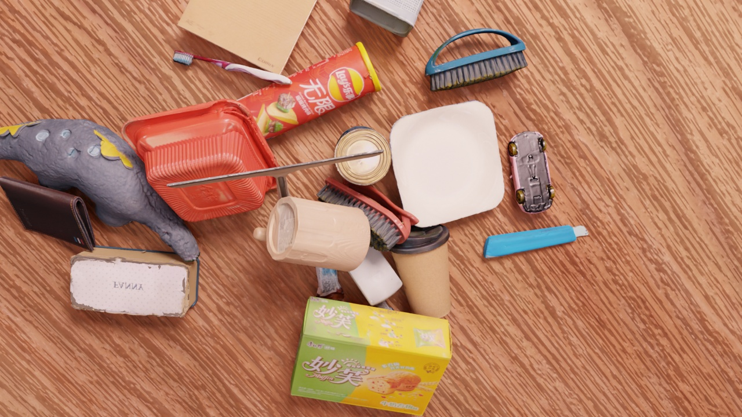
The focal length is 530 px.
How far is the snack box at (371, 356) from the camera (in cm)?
77.7
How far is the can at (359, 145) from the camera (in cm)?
73.3
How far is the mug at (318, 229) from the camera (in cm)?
67.8
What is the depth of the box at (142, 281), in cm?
78.1
